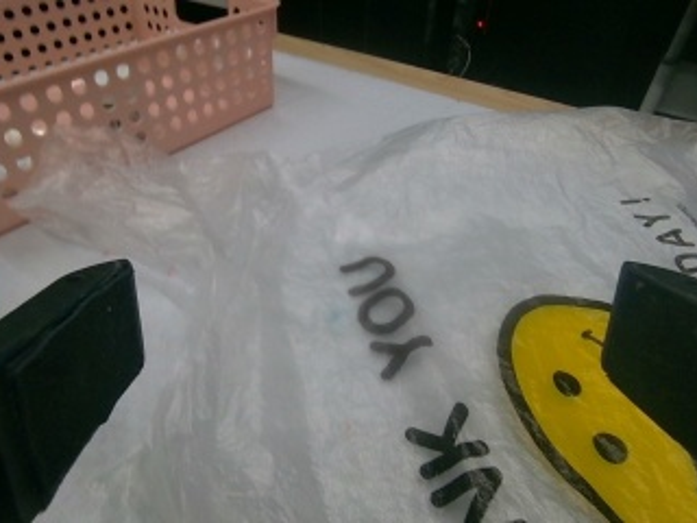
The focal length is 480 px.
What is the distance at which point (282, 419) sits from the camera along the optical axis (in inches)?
7.24

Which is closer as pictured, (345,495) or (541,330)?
(345,495)

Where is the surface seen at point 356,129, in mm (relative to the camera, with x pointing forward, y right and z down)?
(378, 6, -105)

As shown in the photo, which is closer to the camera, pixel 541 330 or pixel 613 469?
pixel 613 469

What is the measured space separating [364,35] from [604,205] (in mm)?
1313

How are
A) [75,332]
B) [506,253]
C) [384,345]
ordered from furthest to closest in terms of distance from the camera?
1. [506,253]
2. [384,345]
3. [75,332]

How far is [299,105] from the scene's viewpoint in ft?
1.339

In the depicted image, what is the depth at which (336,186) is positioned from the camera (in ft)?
0.970

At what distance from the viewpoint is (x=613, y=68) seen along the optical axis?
1485 millimetres

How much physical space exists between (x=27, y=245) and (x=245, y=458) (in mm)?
195

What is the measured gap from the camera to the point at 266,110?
0.400 metres

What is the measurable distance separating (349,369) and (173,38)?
24.6 cm

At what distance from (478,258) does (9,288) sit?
24.6cm

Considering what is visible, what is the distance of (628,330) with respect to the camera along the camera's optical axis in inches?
3.32

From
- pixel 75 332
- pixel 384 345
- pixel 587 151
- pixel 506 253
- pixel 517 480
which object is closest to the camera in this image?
pixel 75 332

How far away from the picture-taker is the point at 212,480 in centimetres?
16.6

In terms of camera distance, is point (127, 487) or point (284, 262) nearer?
point (127, 487)

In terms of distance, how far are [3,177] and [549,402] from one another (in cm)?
30.2

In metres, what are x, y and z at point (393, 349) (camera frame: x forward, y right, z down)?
(0.209, 0.019, 0.039)

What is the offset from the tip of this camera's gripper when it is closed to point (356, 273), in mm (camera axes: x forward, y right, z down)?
(134, -1, 0)

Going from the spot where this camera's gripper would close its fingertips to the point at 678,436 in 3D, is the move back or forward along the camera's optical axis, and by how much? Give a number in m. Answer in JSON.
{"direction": "back", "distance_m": 0.036}

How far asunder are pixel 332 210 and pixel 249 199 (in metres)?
0.052

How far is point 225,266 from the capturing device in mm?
251

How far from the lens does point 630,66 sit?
1.440m

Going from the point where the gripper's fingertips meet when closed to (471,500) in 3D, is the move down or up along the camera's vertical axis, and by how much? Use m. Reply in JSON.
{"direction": "down", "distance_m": 0.072}

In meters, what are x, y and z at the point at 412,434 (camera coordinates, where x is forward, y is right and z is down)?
(0.179, 0.024, 0.065)

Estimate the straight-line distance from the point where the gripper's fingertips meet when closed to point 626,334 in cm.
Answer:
5.2
